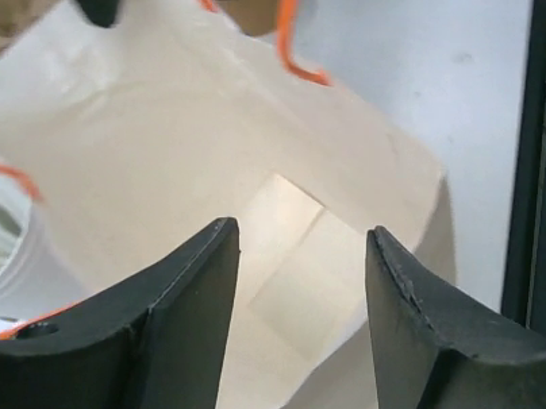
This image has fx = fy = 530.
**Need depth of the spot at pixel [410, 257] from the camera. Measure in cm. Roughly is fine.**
11 cm

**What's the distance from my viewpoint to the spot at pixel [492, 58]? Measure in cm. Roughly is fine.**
48 cm

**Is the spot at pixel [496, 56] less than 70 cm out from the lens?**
yep

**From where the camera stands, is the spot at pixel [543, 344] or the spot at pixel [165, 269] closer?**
the spot at pixel [543, 344]

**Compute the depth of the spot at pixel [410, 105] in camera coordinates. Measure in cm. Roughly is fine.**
49 cm

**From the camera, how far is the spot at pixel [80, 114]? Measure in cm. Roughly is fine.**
30 cm

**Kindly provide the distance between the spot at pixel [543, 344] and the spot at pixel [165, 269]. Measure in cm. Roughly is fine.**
7 cm

